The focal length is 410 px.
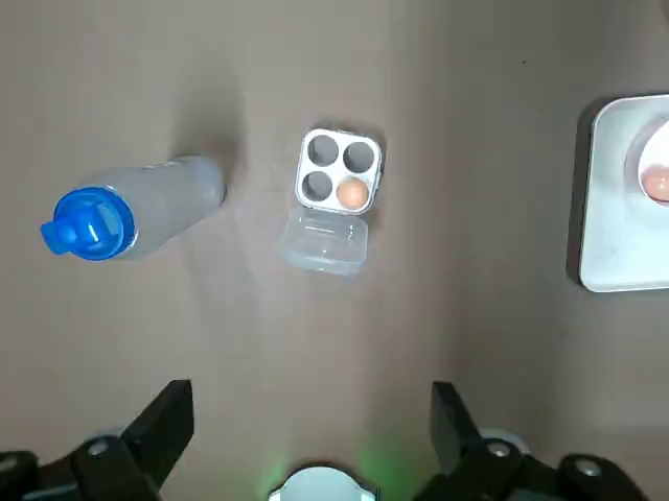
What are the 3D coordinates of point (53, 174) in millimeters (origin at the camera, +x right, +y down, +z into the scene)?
(-404, -117, 575)

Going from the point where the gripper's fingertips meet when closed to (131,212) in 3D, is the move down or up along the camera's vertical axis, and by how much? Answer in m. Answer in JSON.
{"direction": "up", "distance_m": 0.090}

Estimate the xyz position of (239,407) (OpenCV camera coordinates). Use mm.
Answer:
(-162, 255, 681)

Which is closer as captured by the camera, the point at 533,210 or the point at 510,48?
the point at 510,48

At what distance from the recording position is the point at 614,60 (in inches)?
20.10

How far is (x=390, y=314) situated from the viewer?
24.51 inches

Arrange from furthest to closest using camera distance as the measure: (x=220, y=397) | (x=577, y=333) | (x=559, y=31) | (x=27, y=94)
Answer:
(x=220, y=397) → (x=577, y=333) → (x=27, y=94) → (x=559, y=31)

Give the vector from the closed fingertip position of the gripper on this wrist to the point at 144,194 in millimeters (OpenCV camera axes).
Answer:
(-173, -109, 227)

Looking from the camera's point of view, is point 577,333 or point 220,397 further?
point 220,397

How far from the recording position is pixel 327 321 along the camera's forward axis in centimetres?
63.0

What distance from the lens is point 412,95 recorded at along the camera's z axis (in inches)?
20.88

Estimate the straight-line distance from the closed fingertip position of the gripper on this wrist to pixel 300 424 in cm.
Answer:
58.3

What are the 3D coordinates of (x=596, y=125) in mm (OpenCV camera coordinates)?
(342, -172, 528)

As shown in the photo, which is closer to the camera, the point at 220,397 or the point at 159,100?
the point at 159,100

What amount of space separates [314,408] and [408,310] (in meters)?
0.23

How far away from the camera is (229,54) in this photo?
1.717 feet

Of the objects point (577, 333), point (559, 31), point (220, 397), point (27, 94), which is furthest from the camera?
point (220, 397)

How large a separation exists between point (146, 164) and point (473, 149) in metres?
0.45

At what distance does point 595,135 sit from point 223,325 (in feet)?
1.96

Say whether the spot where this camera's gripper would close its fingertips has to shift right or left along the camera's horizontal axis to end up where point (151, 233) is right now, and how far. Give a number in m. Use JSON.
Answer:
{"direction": "left", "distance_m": 0.168}

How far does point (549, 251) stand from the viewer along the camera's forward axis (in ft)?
1.92

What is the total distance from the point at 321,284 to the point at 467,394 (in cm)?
30.3

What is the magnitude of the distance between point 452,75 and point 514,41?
0.09 metres

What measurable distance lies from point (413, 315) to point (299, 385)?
8.66 inches

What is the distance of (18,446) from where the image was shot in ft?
2.35

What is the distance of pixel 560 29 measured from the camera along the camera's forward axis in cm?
50.3

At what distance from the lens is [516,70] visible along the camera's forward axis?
51.8 centimetres
